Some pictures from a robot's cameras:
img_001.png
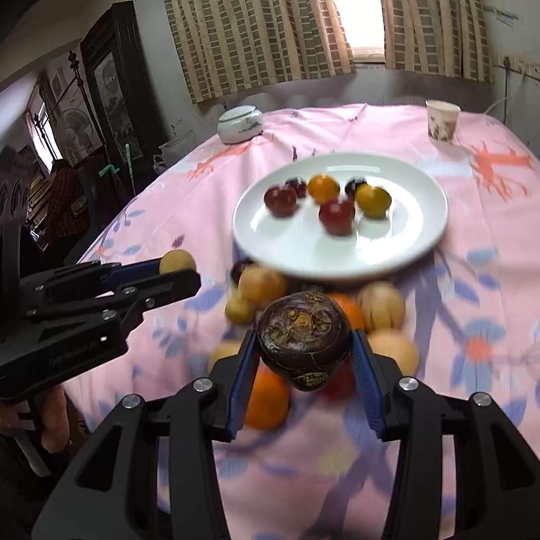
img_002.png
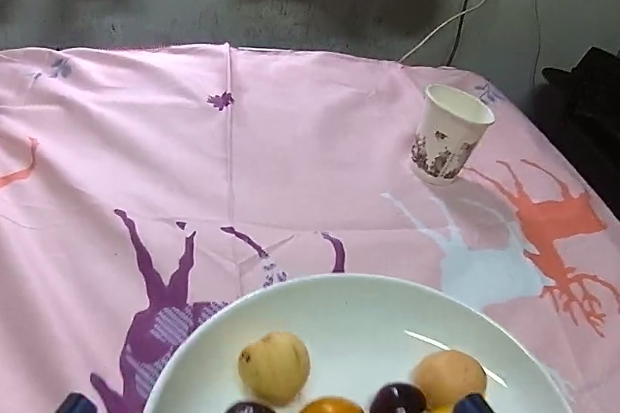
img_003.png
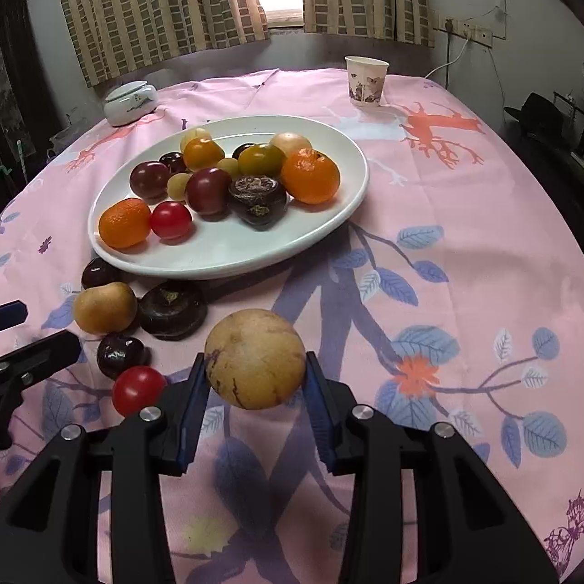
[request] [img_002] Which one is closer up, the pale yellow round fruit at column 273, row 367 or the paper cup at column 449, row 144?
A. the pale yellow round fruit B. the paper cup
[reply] A
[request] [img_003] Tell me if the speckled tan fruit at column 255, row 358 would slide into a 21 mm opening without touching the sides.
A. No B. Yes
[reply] A
